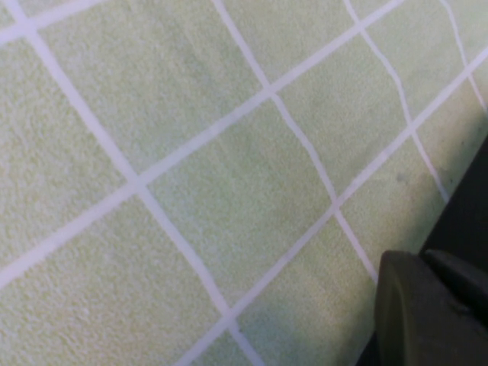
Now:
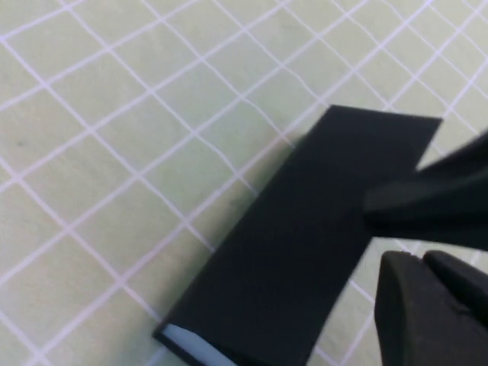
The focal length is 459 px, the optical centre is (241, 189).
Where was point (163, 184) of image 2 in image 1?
[308, 118]
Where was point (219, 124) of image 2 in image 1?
[397, 23]
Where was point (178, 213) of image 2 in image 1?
[325, 183]
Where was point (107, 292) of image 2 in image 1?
[198, 340]
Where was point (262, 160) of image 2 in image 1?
[443, 108]
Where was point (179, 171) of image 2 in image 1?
[334, 97]
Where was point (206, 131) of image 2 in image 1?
[378, 30]
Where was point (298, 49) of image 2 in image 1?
out of view
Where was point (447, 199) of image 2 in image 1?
out of view
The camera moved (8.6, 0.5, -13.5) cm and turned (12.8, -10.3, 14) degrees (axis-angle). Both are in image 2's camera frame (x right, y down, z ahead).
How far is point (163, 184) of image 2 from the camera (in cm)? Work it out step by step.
In image 1: (308, 118)
Lens distortion: small
Corrected for the turn = (308, 118) rotated by (-12.8, 10.3, -14) degrees = (386, 195)
Disparity in x = 386 - 163 = 223 px
Pixels from centre = 386 - 241 = 145 px
Depth = (focal length * move right - pixels from centre * move ahead) / disparity = (459 * 8.6 - 145 * (-13.5)) / 223 = (3947.4 - (-1957.5)) / 223 = 5904.9 / 223 = 26.5 cm
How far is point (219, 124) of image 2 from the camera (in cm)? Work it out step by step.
In image 1: (397, 23)
Lens distortion: small
Corrected for the turn = (397, 23) rotated by (-12.8, 10.3, -14) degrees = (447, 81)
Disparity in x = 447 - 219 = 228 px
Pixels from centre = 447 - 241 = 206 px
Depth = (focal length * move right - pixels from centre * move ahead) / disparity = (459 * 8.6 - 206 * (-13.5)) / 228 = (3947.4 - (-2781)) / 228 = 6728.4 / 228 = 29.5 cm
